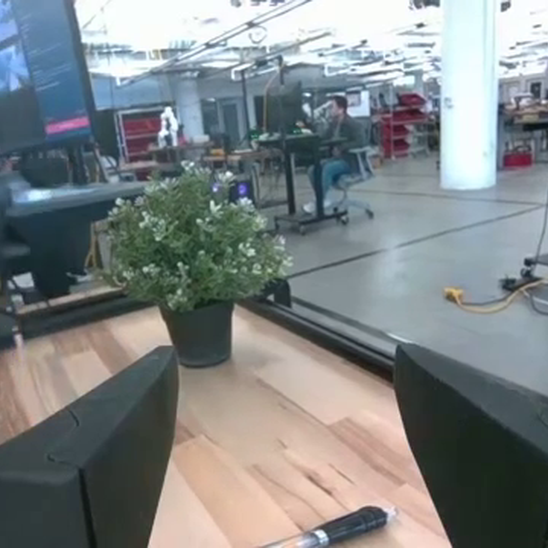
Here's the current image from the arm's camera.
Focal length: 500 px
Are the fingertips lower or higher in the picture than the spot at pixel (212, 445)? higher
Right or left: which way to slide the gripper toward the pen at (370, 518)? right
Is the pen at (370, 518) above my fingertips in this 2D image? no
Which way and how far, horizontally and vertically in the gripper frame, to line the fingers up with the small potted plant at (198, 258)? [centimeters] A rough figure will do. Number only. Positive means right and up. -5, -10
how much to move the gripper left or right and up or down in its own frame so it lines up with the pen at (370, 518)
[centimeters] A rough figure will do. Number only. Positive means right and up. 7, -20
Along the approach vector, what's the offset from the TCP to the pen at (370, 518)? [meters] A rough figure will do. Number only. 0.14
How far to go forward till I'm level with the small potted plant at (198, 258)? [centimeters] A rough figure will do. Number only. 37
